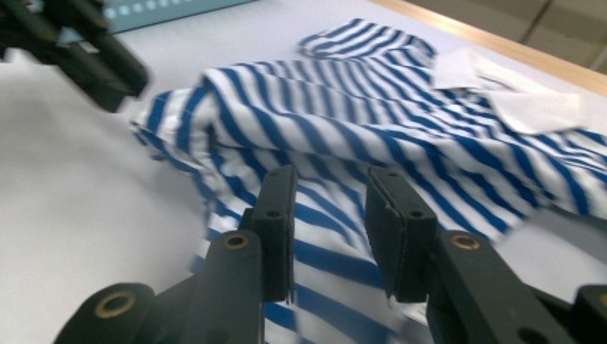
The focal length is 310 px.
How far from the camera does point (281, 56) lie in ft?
1.07

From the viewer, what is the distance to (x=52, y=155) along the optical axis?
0.730 feet

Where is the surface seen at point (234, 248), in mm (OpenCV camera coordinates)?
(-15, 17, 67)

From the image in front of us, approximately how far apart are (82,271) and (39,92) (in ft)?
0.66

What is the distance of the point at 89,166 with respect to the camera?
215mm

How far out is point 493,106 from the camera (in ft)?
0.85

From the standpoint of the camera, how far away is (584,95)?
291 millimetres

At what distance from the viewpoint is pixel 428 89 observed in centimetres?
28.6

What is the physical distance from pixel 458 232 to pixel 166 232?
16.1 cm

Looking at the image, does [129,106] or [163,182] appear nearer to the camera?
[163,182]

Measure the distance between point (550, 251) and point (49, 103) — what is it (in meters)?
0.38

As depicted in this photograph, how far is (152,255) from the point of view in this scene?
0.17 metres

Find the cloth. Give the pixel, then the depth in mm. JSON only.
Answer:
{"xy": [372, 144], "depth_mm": 198}

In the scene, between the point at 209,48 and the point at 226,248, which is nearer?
the point at 226,248

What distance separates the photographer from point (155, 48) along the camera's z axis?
1.086ft

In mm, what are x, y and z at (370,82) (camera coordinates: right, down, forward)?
(63, -83, 292)

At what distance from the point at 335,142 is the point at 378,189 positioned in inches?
3.93

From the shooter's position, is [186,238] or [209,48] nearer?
[186,238]
